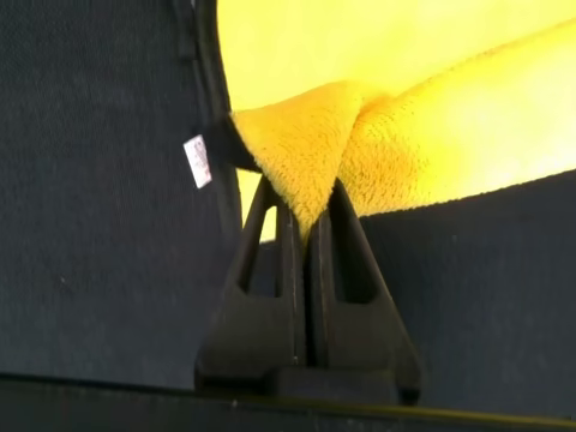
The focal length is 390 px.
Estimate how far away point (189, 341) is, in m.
0.22
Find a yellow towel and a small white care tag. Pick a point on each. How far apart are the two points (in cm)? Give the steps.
Yellow towel: at (532, 112), depth ≈ 19.6 cm
Small white care tag: at (196, 144), depth ≈ 19.6 cm
Difference in the image plane ≈ 17.2 cm
Depth difference = 19.6 − 19.6 = 0.0 cm
Distance = √(difference in the image plane² + depth difference²) = √(17.2² + 0.0²) = 17.2 cm
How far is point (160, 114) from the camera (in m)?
0.19
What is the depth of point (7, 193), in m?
0.19
